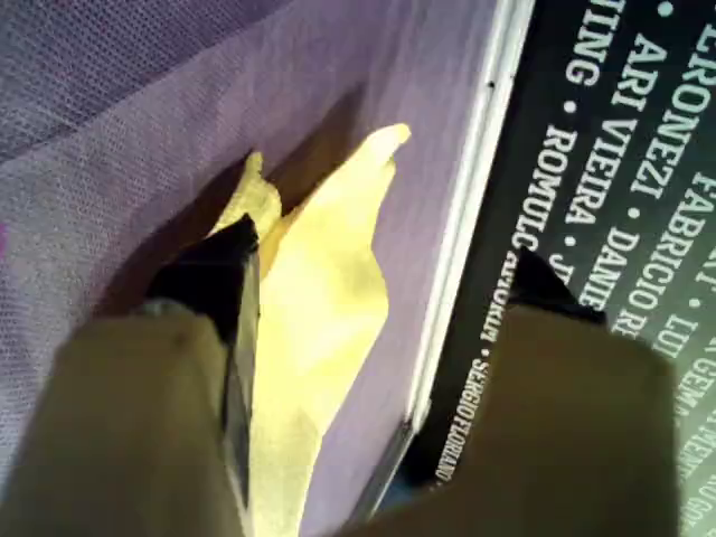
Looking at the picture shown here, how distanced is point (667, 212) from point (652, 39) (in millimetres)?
160

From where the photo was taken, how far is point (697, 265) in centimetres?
55.7

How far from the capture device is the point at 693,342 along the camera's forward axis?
60.8 centimetres

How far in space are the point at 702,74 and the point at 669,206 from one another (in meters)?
0.124

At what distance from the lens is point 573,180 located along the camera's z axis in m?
0.568

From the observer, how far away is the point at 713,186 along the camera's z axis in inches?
19.97

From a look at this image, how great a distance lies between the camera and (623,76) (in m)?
0.489

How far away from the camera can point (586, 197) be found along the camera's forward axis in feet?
1.874

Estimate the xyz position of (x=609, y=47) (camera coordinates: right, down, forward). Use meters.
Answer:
(0.227, -0.189, 0.481)

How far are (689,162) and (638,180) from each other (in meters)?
0.044

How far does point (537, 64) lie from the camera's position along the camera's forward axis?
51.5cm

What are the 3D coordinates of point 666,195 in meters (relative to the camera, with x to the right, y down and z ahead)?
(0.303, -0.074, 0.532)

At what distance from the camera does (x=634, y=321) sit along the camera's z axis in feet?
2.060

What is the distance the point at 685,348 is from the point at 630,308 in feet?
0.232

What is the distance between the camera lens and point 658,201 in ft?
1.768

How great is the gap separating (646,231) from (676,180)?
0.194 ft

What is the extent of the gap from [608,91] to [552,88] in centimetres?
4.6

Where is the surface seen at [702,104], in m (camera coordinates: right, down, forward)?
(0.300, -0.140, 0.474)
